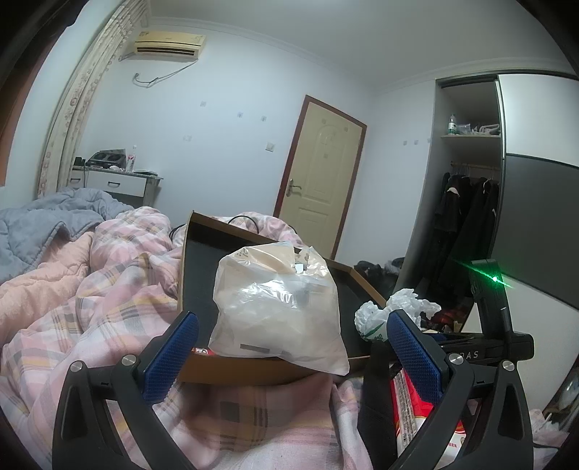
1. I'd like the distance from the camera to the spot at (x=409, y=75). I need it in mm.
The spot at (x=409, y=75) appears at a camera distance of 1707mm.
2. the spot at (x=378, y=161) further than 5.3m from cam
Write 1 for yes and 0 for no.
0
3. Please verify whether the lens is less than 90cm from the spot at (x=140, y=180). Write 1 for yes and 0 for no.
0
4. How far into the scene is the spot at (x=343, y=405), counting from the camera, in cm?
From the viewpoint of this photo, the spot at (x=343, y=405) is 12.1cm away.
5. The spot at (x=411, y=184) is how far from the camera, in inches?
From where the picture was taken, the spot at (x=411, y=184) is about 71.6in away.
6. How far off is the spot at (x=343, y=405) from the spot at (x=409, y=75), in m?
distance from the spot at (x=409, y=75) to the spot at (x=343, y=405) is roughly 2.881m
